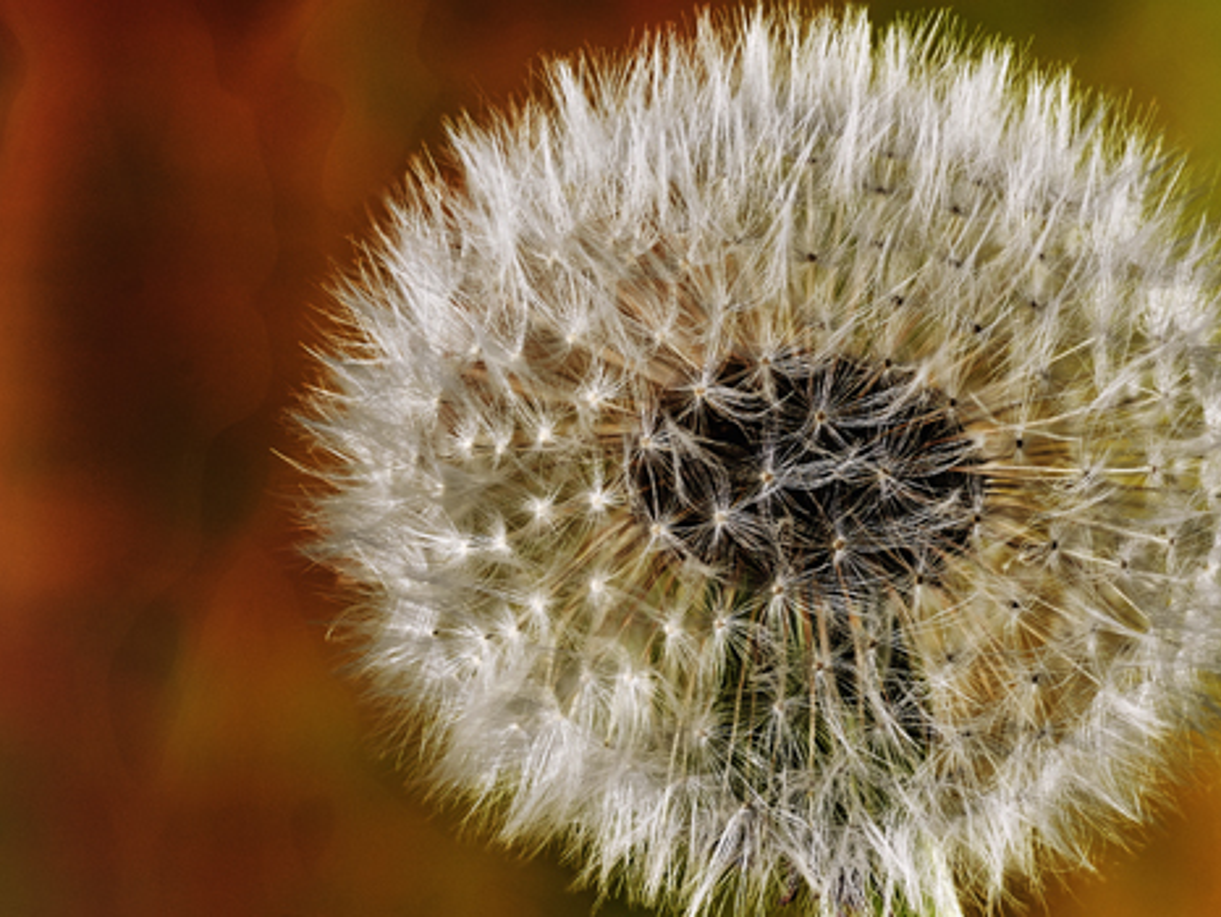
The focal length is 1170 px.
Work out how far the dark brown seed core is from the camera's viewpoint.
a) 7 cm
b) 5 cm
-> b)
